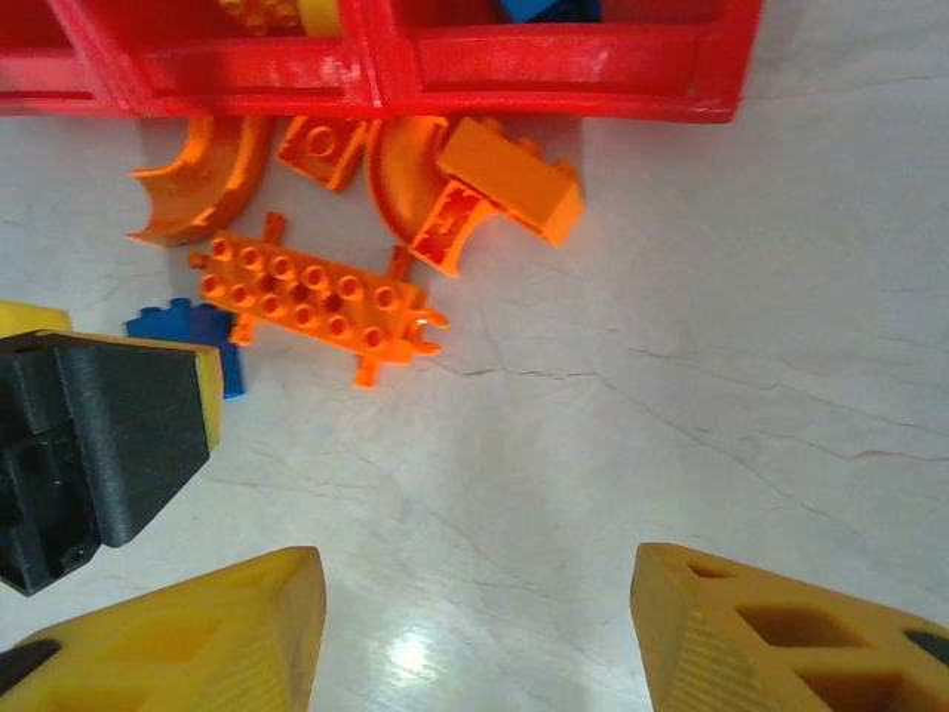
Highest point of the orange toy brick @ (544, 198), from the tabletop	1.2 inches
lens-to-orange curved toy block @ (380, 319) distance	8.9 inches
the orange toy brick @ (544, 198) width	1.0 inches
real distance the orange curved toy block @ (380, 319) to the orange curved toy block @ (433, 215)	1.8 inches
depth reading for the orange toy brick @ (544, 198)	7.7 inches
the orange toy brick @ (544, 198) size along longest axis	2.1 inches
